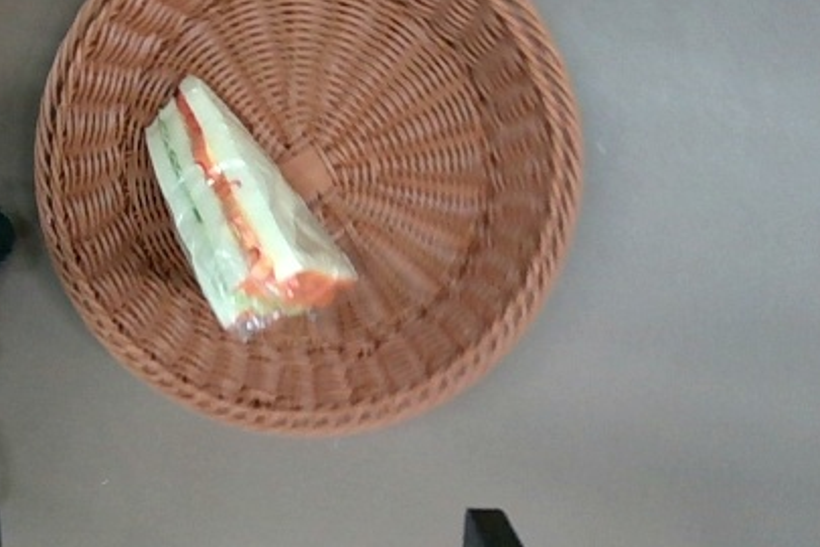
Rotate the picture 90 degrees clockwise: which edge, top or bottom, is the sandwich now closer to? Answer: top
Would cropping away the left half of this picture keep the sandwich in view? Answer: no
